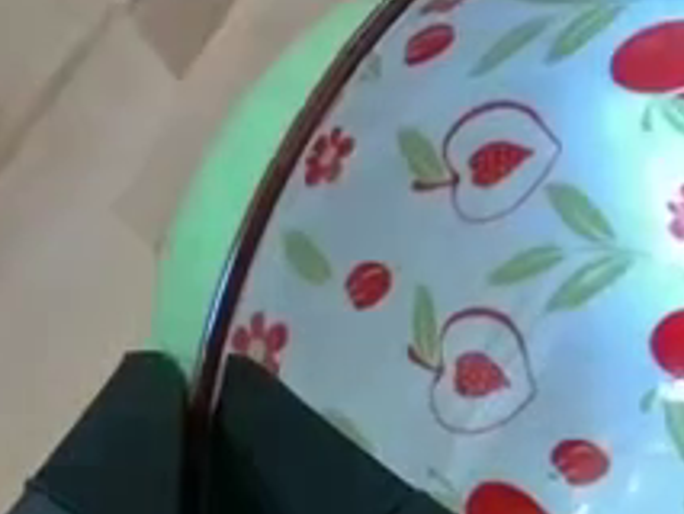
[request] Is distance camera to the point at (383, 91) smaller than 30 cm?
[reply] Yes
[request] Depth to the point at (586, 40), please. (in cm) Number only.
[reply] 15.0
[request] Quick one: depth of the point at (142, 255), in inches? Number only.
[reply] 15.1
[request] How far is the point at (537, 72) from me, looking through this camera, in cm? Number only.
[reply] 15.0
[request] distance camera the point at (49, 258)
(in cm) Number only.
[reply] 35.0
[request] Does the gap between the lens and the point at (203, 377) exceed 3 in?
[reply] Yes
